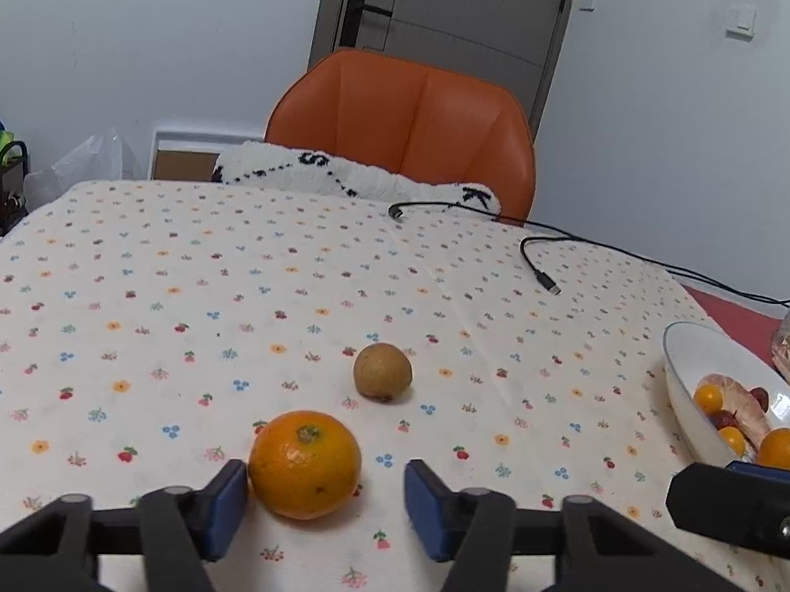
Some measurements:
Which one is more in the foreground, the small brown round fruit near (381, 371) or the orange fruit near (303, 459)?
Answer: the orange fruit
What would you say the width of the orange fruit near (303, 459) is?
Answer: about 3.8 cm
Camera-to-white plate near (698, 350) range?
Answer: about 28.8 cm
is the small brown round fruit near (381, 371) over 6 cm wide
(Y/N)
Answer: N
